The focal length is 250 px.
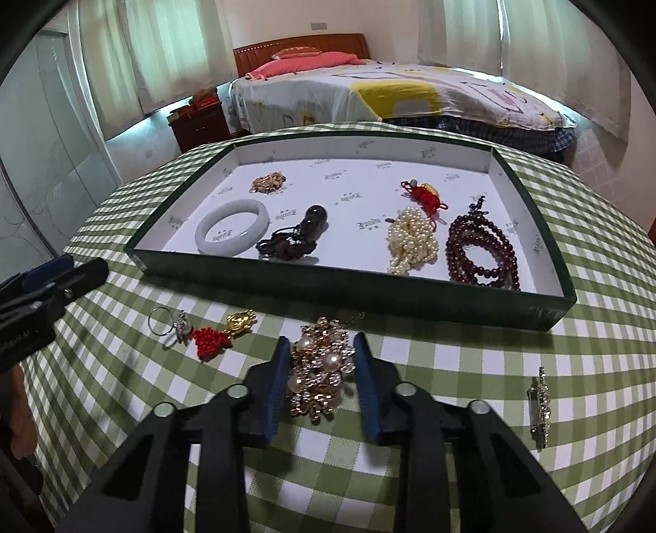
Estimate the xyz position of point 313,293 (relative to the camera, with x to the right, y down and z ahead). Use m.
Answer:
(-0.004, 0.006, 0.139)

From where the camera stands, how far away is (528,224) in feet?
0.466

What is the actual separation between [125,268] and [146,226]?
2.48 inches

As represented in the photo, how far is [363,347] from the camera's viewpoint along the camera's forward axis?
10.7cm

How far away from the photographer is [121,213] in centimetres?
32.0

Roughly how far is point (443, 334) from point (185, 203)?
0.268m

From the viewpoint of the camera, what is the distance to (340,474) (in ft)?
0.290

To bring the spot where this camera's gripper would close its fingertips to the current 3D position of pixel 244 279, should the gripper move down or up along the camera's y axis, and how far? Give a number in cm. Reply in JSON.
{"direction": "up", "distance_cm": 3.8}

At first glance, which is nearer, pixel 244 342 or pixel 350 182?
pixel 244 342

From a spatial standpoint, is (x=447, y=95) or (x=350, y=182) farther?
(x=447, y=95)

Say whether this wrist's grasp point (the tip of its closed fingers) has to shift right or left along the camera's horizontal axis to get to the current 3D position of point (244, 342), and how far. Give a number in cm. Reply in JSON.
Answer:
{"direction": "left", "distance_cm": 4.5}

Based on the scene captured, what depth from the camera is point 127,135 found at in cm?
151.5

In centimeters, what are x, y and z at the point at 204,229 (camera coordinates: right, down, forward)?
(-10.6, -4.8, 21.1)

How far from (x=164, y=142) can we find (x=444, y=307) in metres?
2.627

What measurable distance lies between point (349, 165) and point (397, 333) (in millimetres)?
204

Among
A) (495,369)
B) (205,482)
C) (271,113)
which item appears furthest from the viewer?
(271,113)

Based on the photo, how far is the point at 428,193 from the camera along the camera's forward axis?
186 millimetres

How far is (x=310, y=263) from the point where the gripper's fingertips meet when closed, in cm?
6.5

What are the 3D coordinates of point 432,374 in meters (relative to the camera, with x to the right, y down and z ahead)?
(0.057, 0.047, 0.112)

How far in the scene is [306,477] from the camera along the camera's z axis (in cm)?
8.9

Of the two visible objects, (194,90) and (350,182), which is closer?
(350,182)

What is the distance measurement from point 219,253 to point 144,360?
4.00 inches

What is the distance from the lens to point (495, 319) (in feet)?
0.375

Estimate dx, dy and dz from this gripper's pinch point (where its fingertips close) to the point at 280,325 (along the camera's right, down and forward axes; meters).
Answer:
(-0.024, -0.011, 0.015)

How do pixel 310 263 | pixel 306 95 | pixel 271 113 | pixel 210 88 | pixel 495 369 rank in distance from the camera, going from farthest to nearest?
1. pixel 210 88
2. pixel 271 113
3. pixel 306 95
4. pixel 310 263
5. pixel 495 369

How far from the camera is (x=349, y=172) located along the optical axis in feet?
0.813

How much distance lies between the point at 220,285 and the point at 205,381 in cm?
6.7
